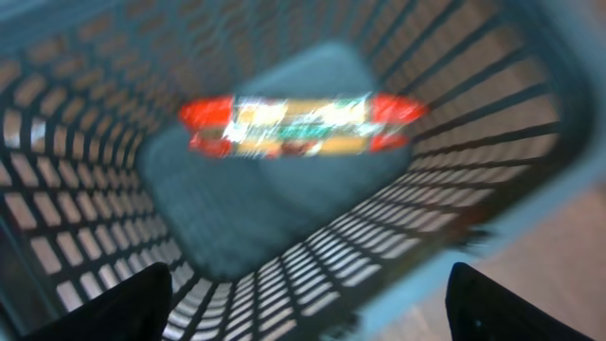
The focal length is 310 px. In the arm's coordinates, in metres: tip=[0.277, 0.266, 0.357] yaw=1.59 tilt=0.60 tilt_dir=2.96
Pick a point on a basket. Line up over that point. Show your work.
Basket: pixel (287, 237)
Where the gripper would land: (271, 226)
Offset right in the image ≈ 0.023 m
Offset up in the image ≈ -0.014 m
Image right, in the arm's axes = (cos(yaw), sin(yaw)) = (cos(1.59), sin(1.59)) = (-0.019, 1.000)
Image up, in the arm's axes = (-sin(yaw), cos(yaw)) = (-1.000, -0.019)
Move = offset right × image right + offset up × image up = 0.023 × (-0.019, 1.000) + (-0.014) × (-1.000, -0.019) = (0.014, 0.023) m
Goal = tip + move = (0.277, 0.266) + (0.014, 0.023) = (0.291, 0.289) m
Distance to move = √(0.014² + 0.023²) = 0.027 m
Lined up before the move (within 0.02 m)? 0.027 ≥ 0.02, so no
